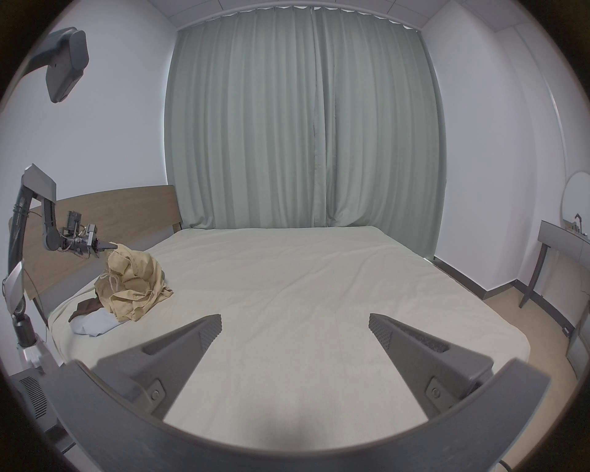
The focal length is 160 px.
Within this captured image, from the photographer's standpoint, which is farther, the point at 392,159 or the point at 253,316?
the point at 392,159

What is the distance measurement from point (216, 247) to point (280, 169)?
845 millimetres

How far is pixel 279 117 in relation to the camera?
3.892ft

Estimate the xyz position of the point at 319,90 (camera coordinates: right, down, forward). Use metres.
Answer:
(0.216, -1.236, 1.050)

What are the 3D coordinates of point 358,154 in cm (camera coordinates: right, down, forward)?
(56.5, -71.2, 123.9)

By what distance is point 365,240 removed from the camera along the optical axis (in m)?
1.088

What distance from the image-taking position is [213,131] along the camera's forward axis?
120.7 centimetres

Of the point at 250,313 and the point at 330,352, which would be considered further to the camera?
the point at 250,313

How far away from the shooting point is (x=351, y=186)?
4.376 ft

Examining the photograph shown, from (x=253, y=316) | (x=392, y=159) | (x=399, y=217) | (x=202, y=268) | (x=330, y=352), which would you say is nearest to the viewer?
(x=330, y=352)

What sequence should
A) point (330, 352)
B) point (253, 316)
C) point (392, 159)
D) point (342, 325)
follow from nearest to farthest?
point (330, 352) → point (342, 325) → point (253, 316) → point (392, 159)

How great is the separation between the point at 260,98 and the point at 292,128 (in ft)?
1.364

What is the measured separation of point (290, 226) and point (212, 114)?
1308 millimetres

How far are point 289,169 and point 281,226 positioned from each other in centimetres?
52.7

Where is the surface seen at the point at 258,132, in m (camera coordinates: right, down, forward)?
(-0.308, -0.905, 1.225)

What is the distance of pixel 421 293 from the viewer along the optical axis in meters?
0.491

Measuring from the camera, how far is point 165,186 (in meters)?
1.227

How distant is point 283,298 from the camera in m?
0.531

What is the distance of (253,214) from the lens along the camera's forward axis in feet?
4.894

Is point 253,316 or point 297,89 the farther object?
point 297,89

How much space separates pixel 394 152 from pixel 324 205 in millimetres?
835

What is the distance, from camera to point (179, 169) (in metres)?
1.268

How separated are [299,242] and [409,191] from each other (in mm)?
1201
